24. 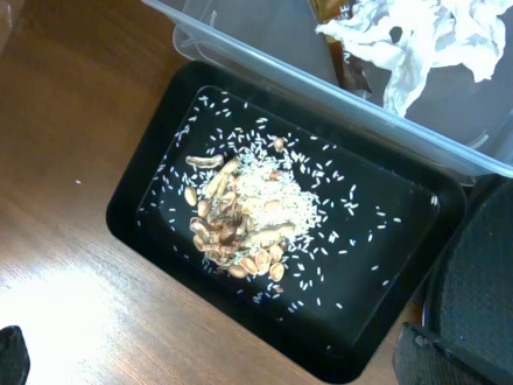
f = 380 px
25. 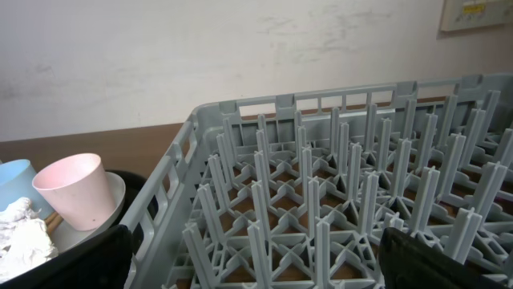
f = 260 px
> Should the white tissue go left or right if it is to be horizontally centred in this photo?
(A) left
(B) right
B
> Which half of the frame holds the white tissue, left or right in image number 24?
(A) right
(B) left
A
